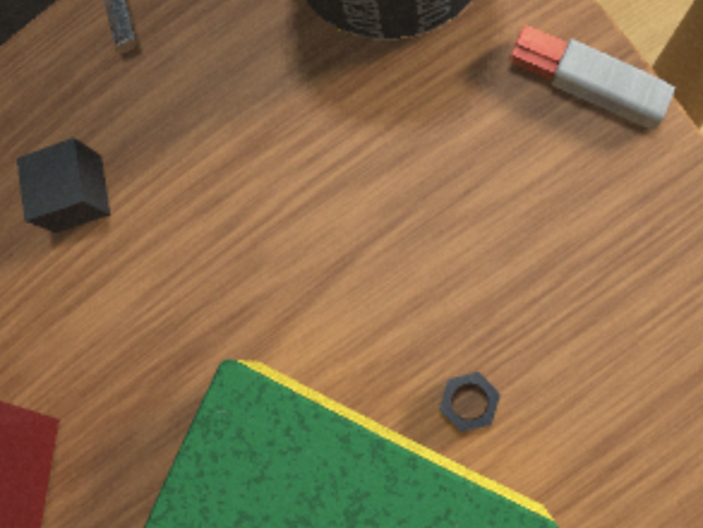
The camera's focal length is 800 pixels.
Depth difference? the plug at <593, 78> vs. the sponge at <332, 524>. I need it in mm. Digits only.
30
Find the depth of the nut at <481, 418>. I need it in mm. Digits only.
225
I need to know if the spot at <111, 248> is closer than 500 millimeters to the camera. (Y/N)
Y.
